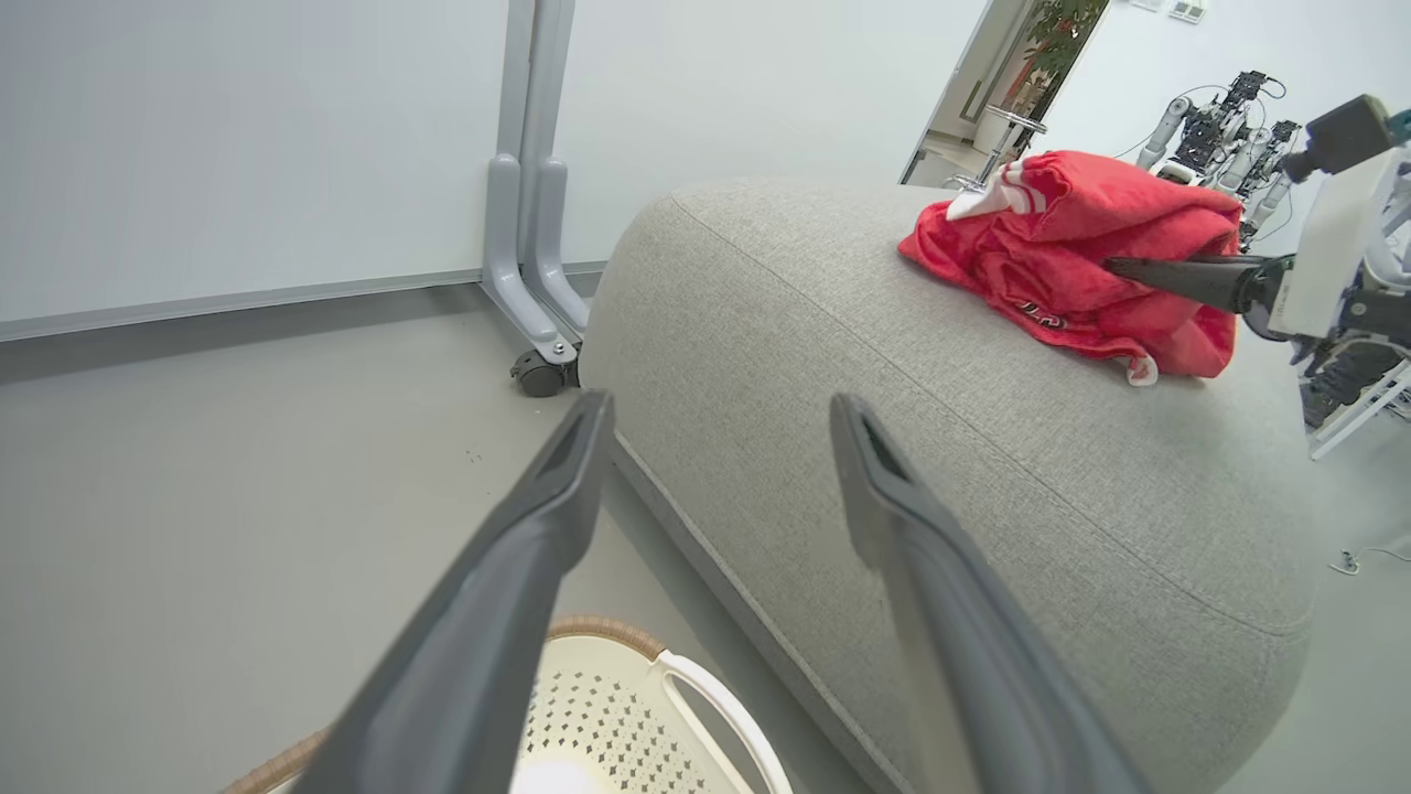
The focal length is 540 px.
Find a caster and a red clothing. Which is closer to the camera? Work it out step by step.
Caster: pixel (541, 369), depth ≈ 67.5 cm
Red clothing: pixel (1080, 253), depth ≈ 33.7 cm
Comparison: 33.7 < 67.5
Answer: red clothing
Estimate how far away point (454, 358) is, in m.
0.695
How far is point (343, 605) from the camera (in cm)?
43.5
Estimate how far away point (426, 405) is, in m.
0.623
